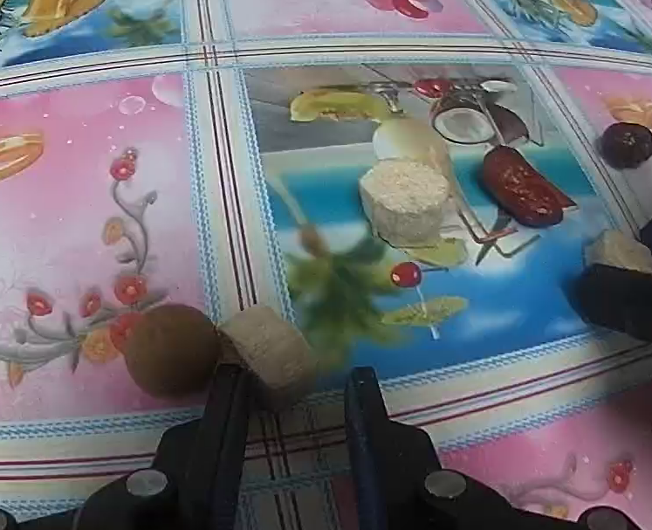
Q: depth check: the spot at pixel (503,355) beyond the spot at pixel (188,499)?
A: yes
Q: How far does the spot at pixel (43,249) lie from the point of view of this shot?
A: 14.2cm
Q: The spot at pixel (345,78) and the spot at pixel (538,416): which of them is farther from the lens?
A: the spot at pixel (345,78)
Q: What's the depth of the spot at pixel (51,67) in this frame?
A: 18.5cm
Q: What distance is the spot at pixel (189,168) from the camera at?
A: 16.5cm
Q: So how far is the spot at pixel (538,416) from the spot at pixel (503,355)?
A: 2.0cm
